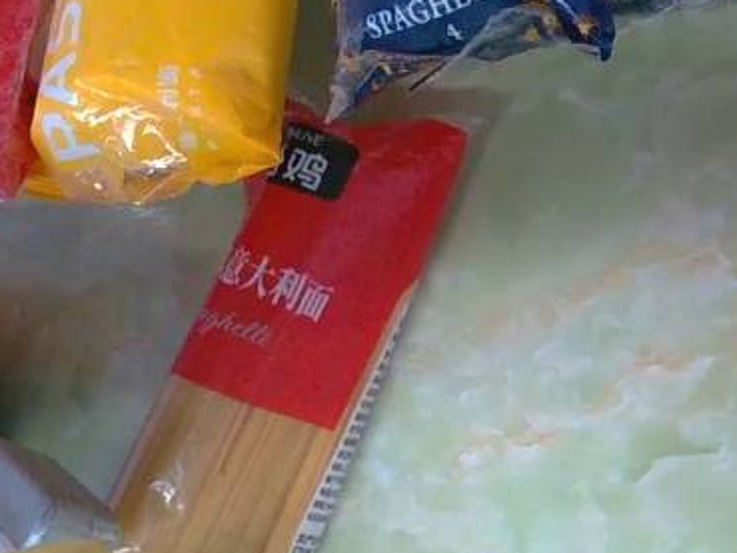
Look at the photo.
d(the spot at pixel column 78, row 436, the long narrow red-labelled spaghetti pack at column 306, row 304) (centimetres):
12.9
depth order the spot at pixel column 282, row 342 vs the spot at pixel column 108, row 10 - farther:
spot at pixel column 282, row 342
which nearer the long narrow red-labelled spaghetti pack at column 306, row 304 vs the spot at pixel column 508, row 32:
spot at pixel column 508, row 32
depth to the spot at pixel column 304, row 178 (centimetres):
26.6
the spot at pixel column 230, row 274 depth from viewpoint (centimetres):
27.2
